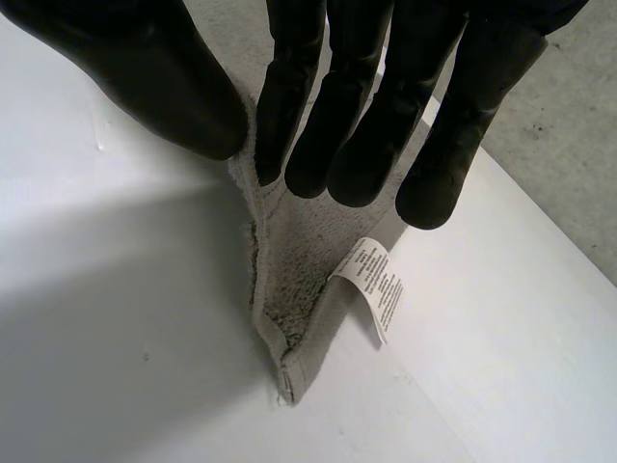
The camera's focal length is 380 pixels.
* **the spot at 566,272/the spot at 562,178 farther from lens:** the spot at 562,178
